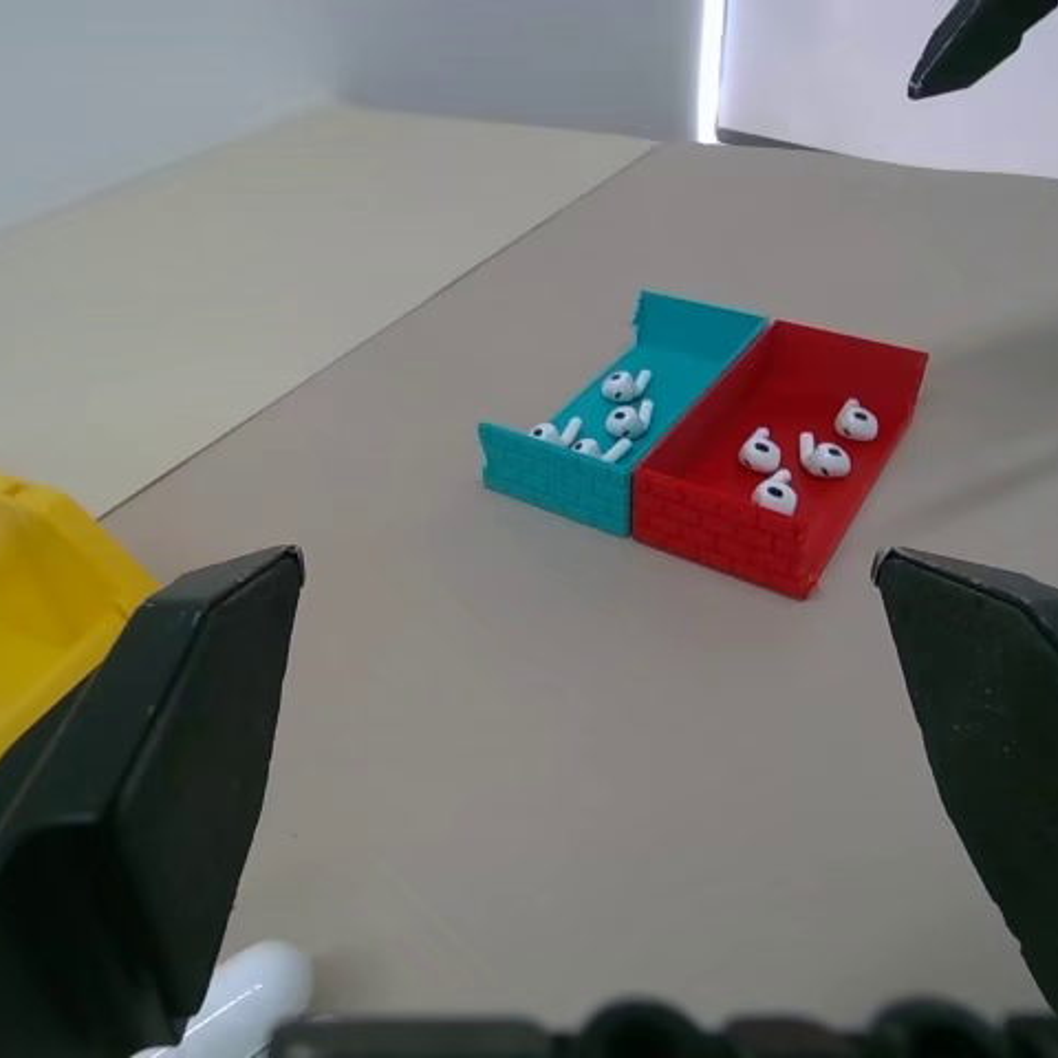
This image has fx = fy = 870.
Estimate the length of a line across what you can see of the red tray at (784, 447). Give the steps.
Physical size ≈ 7.6 cm
Edge pixels: (702, 400), (864, 494)
Size in pixels = √((864 - 702)² + (494 - 400)²) = 187 px
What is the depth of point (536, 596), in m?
0.313
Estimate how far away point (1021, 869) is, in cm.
7.5
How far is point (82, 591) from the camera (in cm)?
27.0
